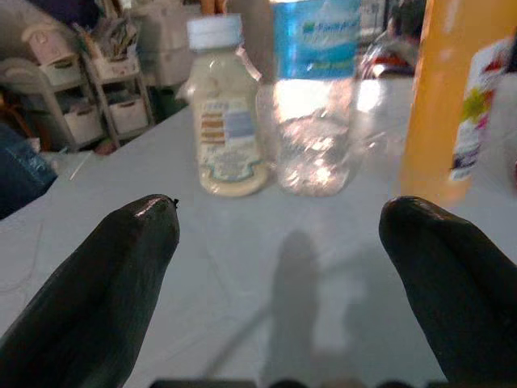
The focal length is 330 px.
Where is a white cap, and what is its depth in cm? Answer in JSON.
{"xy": [212, 31], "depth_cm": 23.0}
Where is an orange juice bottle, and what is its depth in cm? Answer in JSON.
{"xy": [467, 35], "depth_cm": 20.0}
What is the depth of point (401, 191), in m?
0.280
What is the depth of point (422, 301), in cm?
8.1
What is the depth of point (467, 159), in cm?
23.6
